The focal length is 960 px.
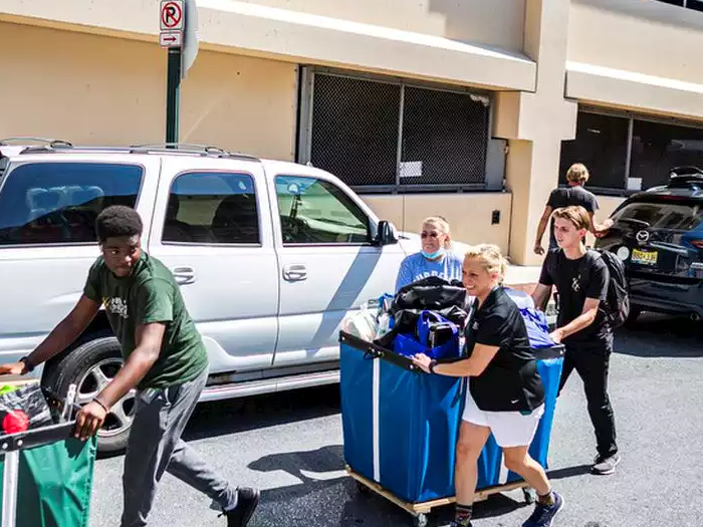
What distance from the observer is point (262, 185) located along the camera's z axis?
259 inches

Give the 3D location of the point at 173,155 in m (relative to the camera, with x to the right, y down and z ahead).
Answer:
(-1.16, -0.71, 6.20)

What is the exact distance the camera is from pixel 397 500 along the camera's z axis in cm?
513

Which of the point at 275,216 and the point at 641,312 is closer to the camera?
the point at 275,216

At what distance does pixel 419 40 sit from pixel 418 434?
30.2 feet

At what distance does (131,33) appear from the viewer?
1039cm

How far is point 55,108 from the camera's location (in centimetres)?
1047

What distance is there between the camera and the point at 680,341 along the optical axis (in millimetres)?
10782

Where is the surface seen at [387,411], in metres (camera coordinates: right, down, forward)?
(0.18, 0.77, 5.13)

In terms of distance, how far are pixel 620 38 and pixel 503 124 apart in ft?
9.90

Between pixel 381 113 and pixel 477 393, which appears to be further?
pixel 381 113

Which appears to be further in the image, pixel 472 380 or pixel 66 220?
pixel 66 220

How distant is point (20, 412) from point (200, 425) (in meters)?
3.15

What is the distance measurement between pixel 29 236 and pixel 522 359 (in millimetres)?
2865

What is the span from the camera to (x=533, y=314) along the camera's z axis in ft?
17.8

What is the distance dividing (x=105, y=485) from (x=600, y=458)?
10.1 ft

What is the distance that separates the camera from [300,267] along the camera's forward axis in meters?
6.64

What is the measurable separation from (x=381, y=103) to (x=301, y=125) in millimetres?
1509

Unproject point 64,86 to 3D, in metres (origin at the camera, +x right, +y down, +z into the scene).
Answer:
(-3.19, -1.97, 10.49)

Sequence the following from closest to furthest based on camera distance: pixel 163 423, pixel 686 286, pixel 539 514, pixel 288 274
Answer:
pixel 163 423, pixel 539 514, pixel 288 274, pixel 686 286

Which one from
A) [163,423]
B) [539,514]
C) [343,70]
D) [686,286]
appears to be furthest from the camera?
[343,70]

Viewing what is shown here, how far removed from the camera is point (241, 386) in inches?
254

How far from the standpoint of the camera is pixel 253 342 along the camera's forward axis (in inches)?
255
